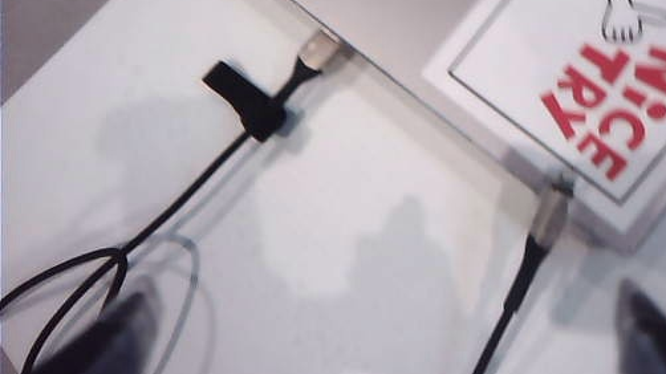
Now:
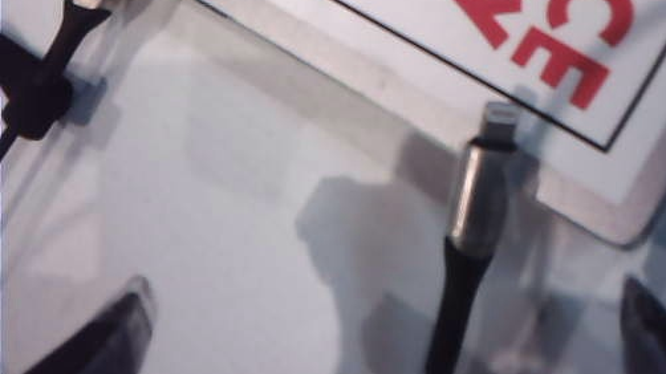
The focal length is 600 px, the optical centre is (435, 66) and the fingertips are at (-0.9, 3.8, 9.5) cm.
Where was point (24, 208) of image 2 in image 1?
[233, 183]
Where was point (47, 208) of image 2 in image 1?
[250, 184]
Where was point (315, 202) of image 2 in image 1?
[437, 210]
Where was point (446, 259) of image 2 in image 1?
[526, 247]
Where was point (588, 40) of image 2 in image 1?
[618, 145]
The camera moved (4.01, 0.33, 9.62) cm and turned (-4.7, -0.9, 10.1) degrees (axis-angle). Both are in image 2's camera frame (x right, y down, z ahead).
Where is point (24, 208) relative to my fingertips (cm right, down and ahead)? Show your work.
In image 1: (233, 183)
Lens distortion: small
With the camera's turn undone = (233, 183) rotated by (4.7, 0.9, -10.1) degrees = (265, 164)
Parallax in x = 265 - 24 = 241 px
Pixels from centre = 265 - 435 = -170 px
Depth = (focal length * move right - pixels from centre * move ahead) / parallax = (600 * 4.01 - (-170) * 9.62) / 241 = (2406 - (-1635.4)) / 241 = 4041.4 / 241 = 16.8 cm
Right of the camera = (x - centre x) * depth / focal length = (24 - 435) * 16.8 / 600 = -11.5 cm
Down from the camera = (y - centre y) * depth / focal length = (208 - 66) * 16.8 / 600 = 4.0 cm
Offset = (right, down, depth) - fingertips = (-11.5, 4.0, 16.8) - (-0.9, 3.8, 9.5) = (-10.6, 0.2, 7.3) cm
Between the fingers? no
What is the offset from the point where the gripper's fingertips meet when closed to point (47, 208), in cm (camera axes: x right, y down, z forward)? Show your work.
In image 1: (250, 184)
Lens distortion: small
With the camera's turn undone = (250, 184) rotated by (4.7, 0.9, -10.1) degrees = (282, 162)
Parallax in x = 282 - 47 = 235 px
Pixels from centre = 282 - 435 = -153 px
Depth = (focal length * move right - pixels from centre * move ahead) / parallax = (600 * 4.01 - (-153) * 9.62) / 235 = (2406 - (-1471.86)) / 235 = 3877.86 / 235 = 16.5 cm
Right of the camera = (x - centre x) * depth / focal length = (47 - 435) * 16.5 / 600 = -10.7 cm
Down from the camera = (y - centre y) * depth / focal length = (208 - 66) * 16.5 / 600 = 3.9 cm
Offset = (right, down, depth) - fingertips = (-10.7, 3.9, 16.5) - (-0.9, 3.8, 9.5) = (-9.8, 0.1, 7.0) cm
Between the fingers? no
